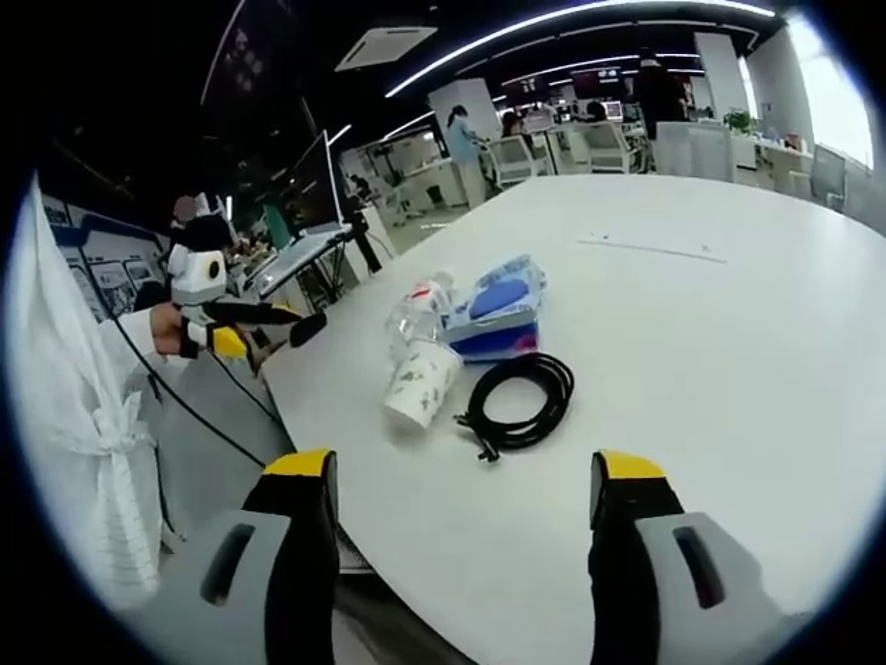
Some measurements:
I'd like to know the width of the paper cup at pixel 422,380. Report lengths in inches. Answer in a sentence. I'd estimate 2.0 inches.
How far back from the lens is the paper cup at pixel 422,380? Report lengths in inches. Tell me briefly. Looks like 10.8 inches.
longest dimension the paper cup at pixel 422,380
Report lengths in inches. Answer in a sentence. It measures roughly 3.5 inches.
